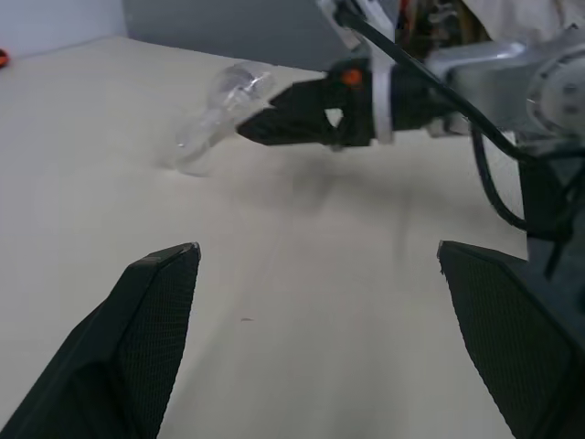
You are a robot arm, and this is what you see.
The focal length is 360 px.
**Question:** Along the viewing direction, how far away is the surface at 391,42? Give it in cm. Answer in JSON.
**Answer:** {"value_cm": 21.7}

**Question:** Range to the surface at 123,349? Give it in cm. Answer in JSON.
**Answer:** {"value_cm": 6.0}

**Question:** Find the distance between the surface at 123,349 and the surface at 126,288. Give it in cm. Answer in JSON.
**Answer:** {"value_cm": 1.3}

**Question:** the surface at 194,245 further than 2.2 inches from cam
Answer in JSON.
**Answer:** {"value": true}

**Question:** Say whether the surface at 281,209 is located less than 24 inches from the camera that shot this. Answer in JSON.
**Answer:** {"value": true}

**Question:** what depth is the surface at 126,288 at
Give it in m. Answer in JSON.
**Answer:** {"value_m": 0.069}

